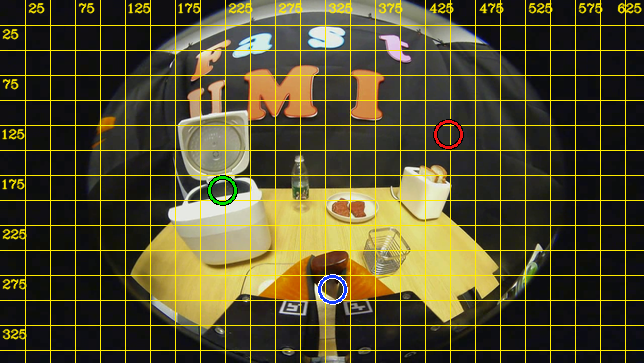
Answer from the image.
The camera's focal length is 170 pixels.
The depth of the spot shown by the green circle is 464 millimeters.
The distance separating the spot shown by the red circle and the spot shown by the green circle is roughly 1153 millimeters.
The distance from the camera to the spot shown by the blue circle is 99 millimeters.
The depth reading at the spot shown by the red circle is 696 millimeters.
